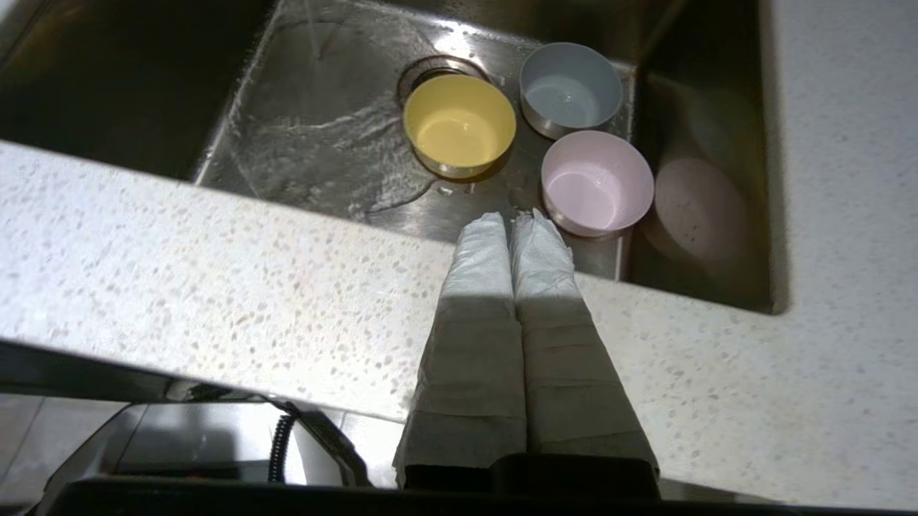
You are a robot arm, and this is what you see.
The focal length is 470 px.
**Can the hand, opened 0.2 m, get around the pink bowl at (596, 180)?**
yes

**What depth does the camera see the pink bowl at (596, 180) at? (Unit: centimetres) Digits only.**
46.7

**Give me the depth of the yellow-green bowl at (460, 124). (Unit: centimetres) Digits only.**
49.3

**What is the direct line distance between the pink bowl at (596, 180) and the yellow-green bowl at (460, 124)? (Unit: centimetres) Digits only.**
15.3

